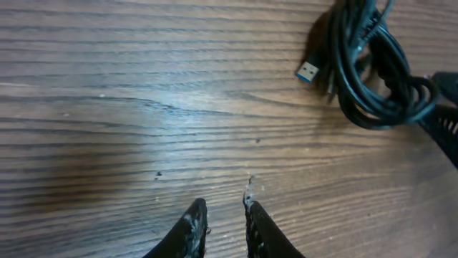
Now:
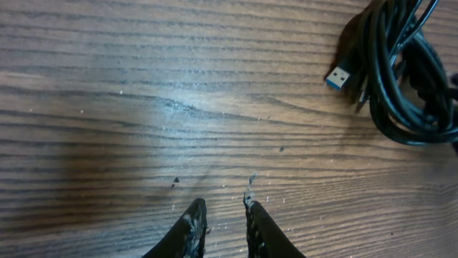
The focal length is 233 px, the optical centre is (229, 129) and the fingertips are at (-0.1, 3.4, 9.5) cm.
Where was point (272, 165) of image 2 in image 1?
[250, 155]
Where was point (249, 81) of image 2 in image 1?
[223, 79]
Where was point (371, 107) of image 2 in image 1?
[339, 97]
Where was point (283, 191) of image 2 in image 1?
[261, 180]
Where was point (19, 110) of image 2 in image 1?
[8, 116]
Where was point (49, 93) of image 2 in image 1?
[34, 99]
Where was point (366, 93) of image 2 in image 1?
[333, 85]
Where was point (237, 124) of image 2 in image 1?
[214, 119]
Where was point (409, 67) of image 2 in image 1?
[376, 58]
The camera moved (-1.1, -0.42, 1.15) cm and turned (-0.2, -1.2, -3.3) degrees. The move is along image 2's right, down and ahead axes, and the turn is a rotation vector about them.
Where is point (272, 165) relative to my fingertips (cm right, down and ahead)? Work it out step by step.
In image 1: (250, 155)
Lens distortion: small
With the camera's turn undone = (250, 155) rotated by (0.2, 1.2, 3.3) degrees = (253, 156)
Disparity in x = 253 − 272 = -19 px
Pixels from centre = 253 − 229 = 24 px
Depth = (focal length × move right − pixels from centre × move ahead) ÷ disparity = (233 × (-1.1) − 24 × 1.15) ÷ (-19) = (-256.3 − 27.6) ÷ (-19) = -283.9 ÷ (-19) = 14.9 cm
Right of the camera = (x − centre x) × depth ÷ focal length = (272 − 229) × 14.9 ÷ 233 = 2.7 cm
Down from the camera = (y − centre y) × depth ÷ focal length = (165 − 129) × 14.9 ÷ 233 = 2.3 cm
Offset = (right, down, depth) − fingertips = (2.7, 2.3, 14.9) − (-0.1, 3.4, 9.5) = (2.8, -1.1, 5.4) cm
Would the fingertips close on that exact spot? no
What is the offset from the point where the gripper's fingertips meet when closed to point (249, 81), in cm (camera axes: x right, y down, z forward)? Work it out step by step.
In image 1: (223, 79)
Lens distortion: small
With the camera's turn undone = (223, 79) rotated by (0.2, 1.2, 3.3) degrees = (231, 78)
Disparity in x = 231 − 249 = -18 px
Pixels from centre = 231 − 229 = 2 px
Depth = (focal length × move right − pixels from centre × move ahead) ÷ disparity = (233 × (-1.1) − 2 × 1.15) ÷ (-18) = (-256.3 − 2.3) ÷ (-18) = -258.6 ÷ (-18) = 14.4 cm
Right of the camera = (x − centre x) × depth ÷ focal length = (249 − 229) × 14.4 ÷ 233 = 1.2 cm
Down from the camera = (y − centre y) × depth ÷ focal length = (81 − 129) × 14.4 ÷ 233 = -3.0 cm
Offset = (right, down, depth) − fingertips = (1.2, -3.0, 14.4) − (-0.1, 3.4, 9.5) = (1.3, -6.4, 4.9) cm
Would the fingertips close on that exact spot? no
